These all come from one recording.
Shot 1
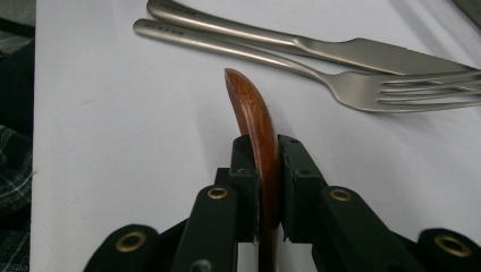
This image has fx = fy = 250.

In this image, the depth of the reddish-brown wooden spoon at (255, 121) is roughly 0.087 meters.
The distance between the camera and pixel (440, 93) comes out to 0.124 meters.
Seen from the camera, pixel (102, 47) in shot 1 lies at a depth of 0.158 meters.
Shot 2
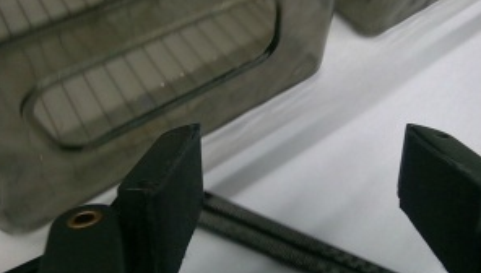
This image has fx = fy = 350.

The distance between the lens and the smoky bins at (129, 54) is 0.104 meters.
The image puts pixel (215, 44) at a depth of 0.120 meters.
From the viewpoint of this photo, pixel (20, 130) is 0.102 meters away.
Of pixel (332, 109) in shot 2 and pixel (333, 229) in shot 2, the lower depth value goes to pixel (333, 229) in shot 2.
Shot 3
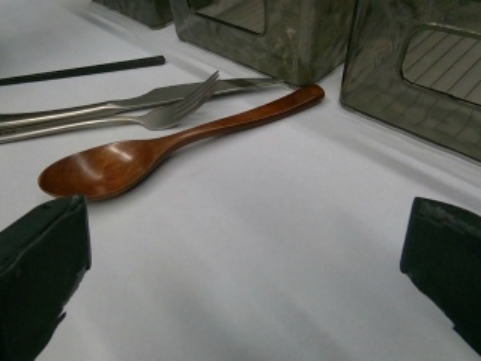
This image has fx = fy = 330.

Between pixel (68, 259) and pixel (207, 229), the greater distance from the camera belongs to pixel (207, 229).
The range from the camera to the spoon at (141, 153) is 0.187 meters.
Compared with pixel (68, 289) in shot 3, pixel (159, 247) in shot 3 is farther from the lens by 0.087 meters.
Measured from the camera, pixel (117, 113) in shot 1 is 0.138 meters away.
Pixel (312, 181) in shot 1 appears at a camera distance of 0.070 meters.
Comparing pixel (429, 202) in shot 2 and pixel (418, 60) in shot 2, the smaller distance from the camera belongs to pixel (429, 202) in shot 2.
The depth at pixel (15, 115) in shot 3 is 0.237 meters.
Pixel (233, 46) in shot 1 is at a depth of 0.145 meters.
